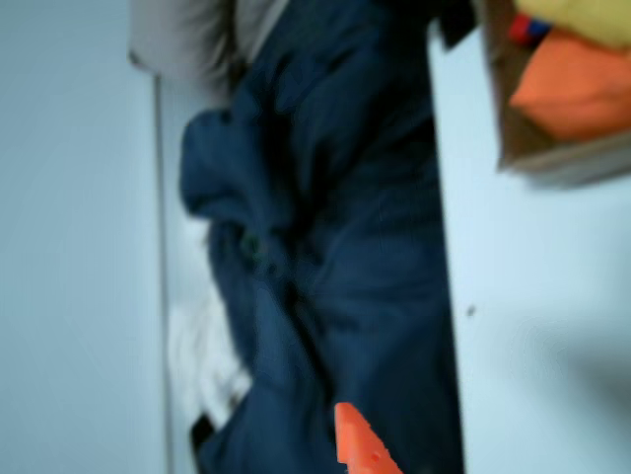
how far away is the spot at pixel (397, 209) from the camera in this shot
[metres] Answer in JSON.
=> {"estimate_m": 0.459}
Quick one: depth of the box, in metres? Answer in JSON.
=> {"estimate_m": 0.208}
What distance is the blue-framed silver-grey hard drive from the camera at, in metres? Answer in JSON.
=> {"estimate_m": null}
